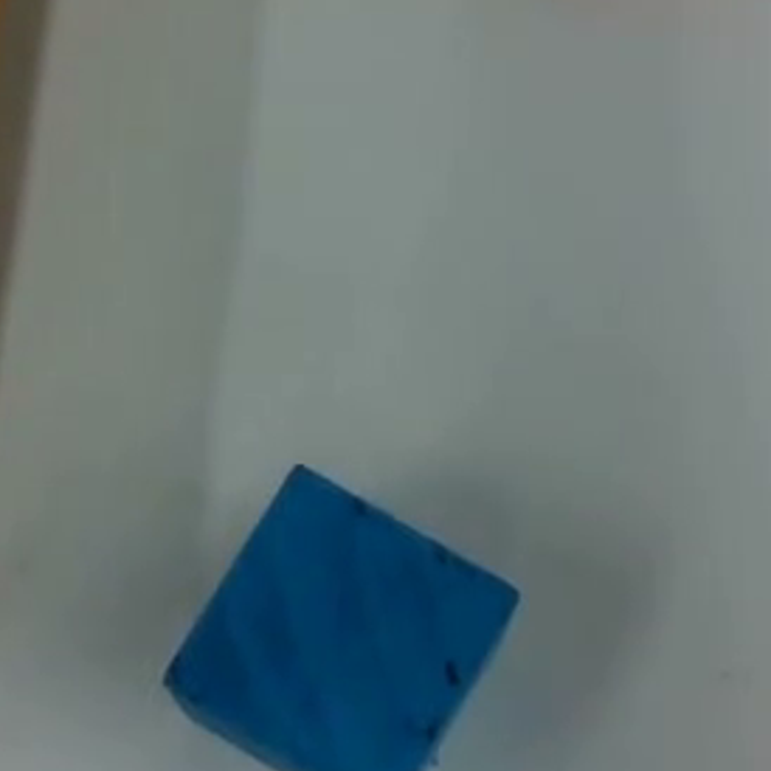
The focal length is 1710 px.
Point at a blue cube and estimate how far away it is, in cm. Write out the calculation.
Position in the image: (347, 642)
Endpoints: (269, 764), (412, 528)
Apparent span = √((412 - 269)² + (764 - 528)²) = 276 px
Physical span ≈ 5.2 cm
Distance from the camera = focal length · physical span / apparent span = 1710 · 5.2 / 276 = 32.2 cm
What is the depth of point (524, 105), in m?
0.395
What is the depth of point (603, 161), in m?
0.390
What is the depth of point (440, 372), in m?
0.380
